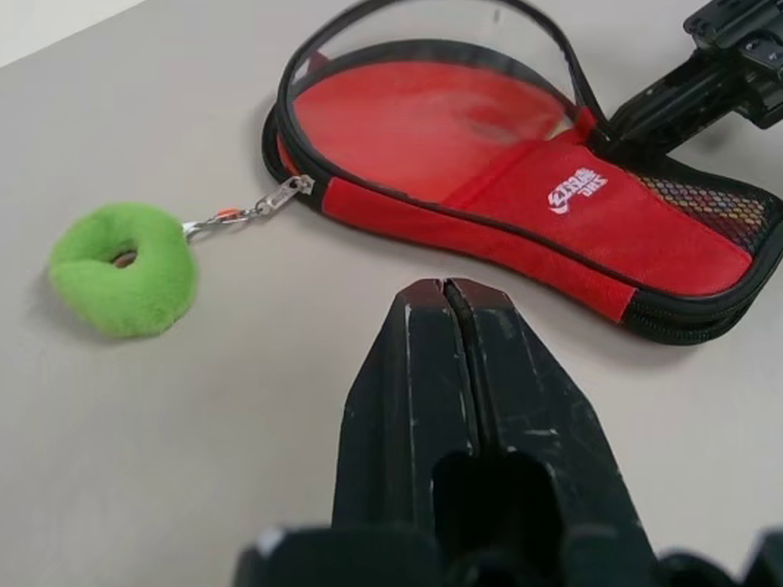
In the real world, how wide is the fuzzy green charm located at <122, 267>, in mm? 58 mm or so.
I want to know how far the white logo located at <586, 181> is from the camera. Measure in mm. Its depth is about 261 mm.
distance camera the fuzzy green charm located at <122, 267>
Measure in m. Roughly 0.233 m.
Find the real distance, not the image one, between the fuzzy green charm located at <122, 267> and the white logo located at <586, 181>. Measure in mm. Just about 203 mm.
